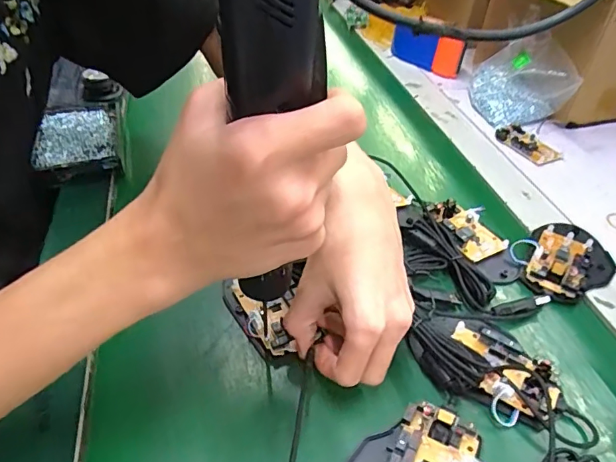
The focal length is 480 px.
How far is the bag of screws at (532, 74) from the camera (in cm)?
63.5
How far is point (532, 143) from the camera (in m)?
0.582
